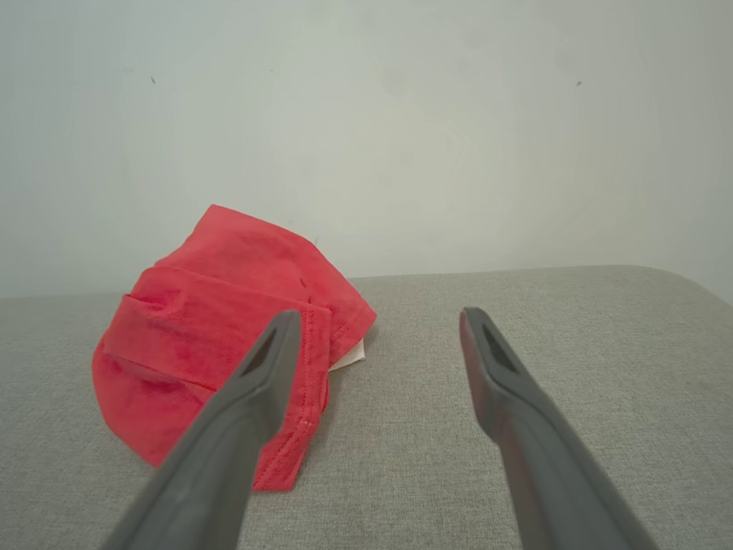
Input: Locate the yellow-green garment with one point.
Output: No yellow-green garment in view.
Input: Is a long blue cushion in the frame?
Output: No.
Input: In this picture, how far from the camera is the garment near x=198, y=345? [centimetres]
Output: 22.0
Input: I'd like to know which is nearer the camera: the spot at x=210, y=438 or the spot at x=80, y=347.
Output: spot at x=210, y=438
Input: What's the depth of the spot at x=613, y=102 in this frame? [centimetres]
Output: 53.8
